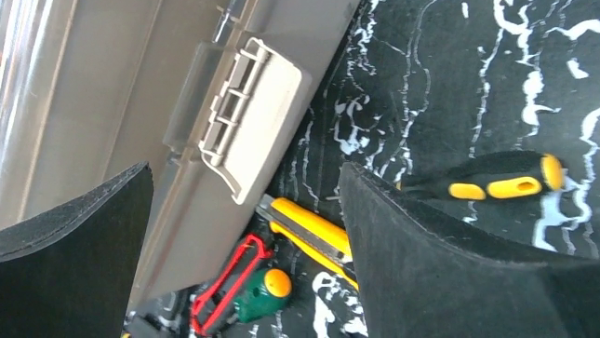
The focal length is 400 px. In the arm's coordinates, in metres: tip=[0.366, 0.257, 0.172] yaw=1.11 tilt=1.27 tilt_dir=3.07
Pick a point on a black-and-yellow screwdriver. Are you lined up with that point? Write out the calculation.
Black-and-yellow screwdriver: pixel (497, 175)
Spot straight below the gripper: (431, 180)
Gap right in the image ≈ 0.038 m
Gap up in the image ≈ 0.000 m
Image right, in the arm's axes = (cos(yaw), sin(yaw)) = (cos(1.11), sin(1.11)) = (0.445, 0.896)
Image up, in the arm's axes = (-sin(yaw), cos(yaw)) = (-0.896, 0.445)
Move = gap right × image right + gap up × image up = 0.038 × (0.445, 0.896) + 0.000 × (-0.896, 0.445) = (0.017, 0.034) m
Target = tip + move = (0.366, 0.257) + (0.017, 0.034) = (0.383, 0.291) m
Distance to move = √(0.017² + 0.034²) = 0.038 m
Lined up (within 0.02 m)? 0.038 ≥ 0.02, so no
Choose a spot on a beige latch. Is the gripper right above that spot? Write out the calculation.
Beige latch: pixel (249, 114)
Spot straight below the gripper: (431, 180)
Gap right in the image ≈ -0.071 m
Gap up in the image ≈ 0.042 m
Image right, in the arm's axes = (cos(yaw), sin(yaw)) = (cos(1.11), sin(1.11)) = (0.445, 0.896)
Image up, in the arm's axes = (-sin(yaw), cos(yaw)) = (-0.896, 0.445)
Move = gap right × image right + gap up × image up = -0.071 × (0.445, 0.896) + 0.042 × (-0.896, 0.445) = (-0.069, -0.045) m
Target = tip + move = (0.366, 0.257) + (-0.069, -0.045) = (0.297, 0.212) m
Distance to move = √((-0.069)² + (-0.045)²) = 0.082 m
Lined up (within 0.02 m)? 0.082 ≥ 0.02, so no
